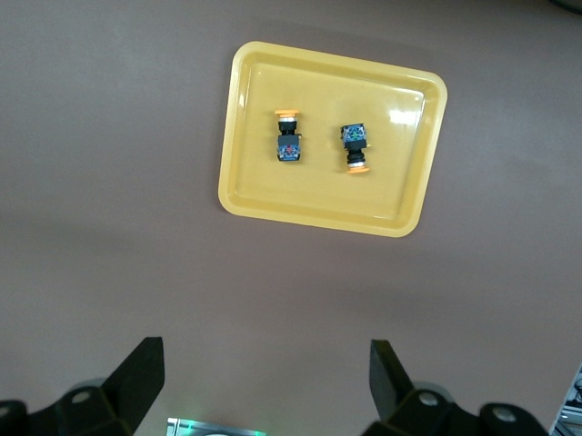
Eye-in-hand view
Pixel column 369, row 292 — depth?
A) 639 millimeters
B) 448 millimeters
A

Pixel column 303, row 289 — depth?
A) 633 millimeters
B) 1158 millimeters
A

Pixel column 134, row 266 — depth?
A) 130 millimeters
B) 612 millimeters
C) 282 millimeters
B

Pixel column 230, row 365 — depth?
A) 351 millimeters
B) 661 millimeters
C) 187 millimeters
B

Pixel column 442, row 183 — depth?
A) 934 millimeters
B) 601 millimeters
B

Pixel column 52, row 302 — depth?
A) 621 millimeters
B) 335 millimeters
A

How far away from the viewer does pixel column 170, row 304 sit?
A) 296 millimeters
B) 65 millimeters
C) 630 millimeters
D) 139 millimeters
C

